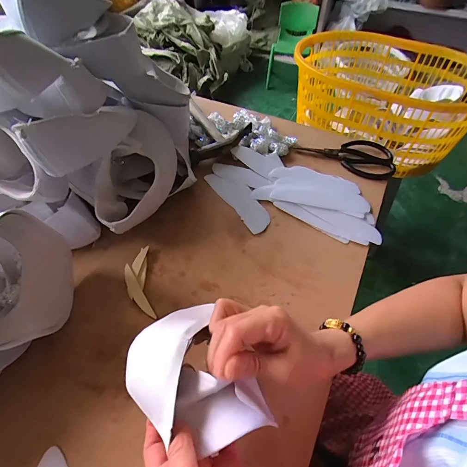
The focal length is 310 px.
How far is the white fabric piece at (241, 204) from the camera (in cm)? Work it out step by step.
Opposite edges: (211, 173), (263, 231)
Real size ≈ 12.5 cm
Size in pixels = √((263 − 211)² + (231 − 173)²) = 78 px
Depth = focal length × real size / size in pixels = 310 × 12.5 / 78 = 49.7 cm
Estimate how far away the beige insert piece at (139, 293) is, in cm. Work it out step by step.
Opposite edges: (125, 265), (154, 319)
Real size ≈ 7.5 cm
Size in pixels = √((154 − 125)² + (319 − 265)²) = 61 px
Depth = focal length × real size / size in pixels = 310 × 7.5 / 61 = 38.1 cm
